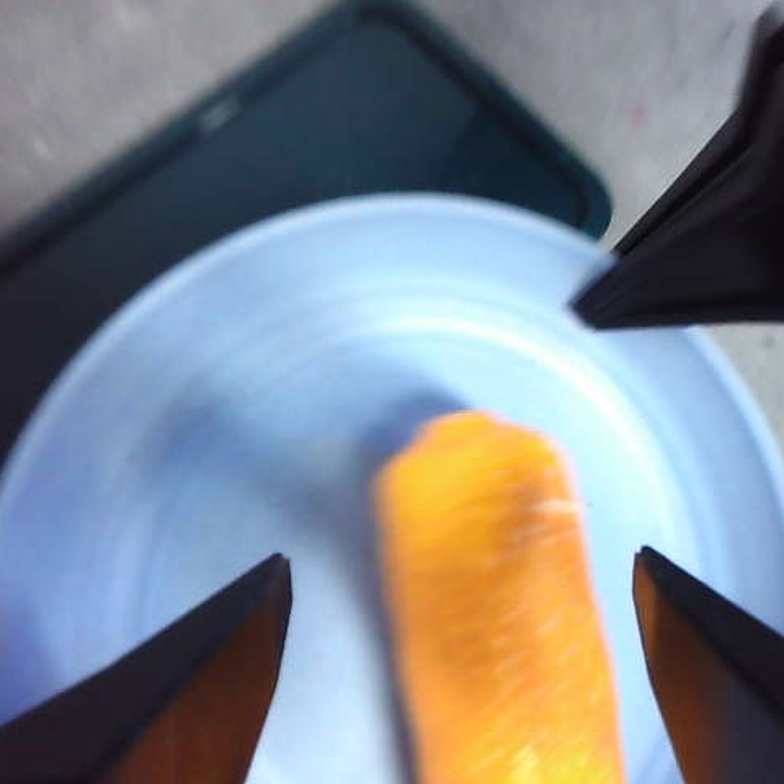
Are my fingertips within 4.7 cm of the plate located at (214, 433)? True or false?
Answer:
false
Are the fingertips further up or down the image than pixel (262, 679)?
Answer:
up
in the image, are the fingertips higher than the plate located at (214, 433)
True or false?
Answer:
false
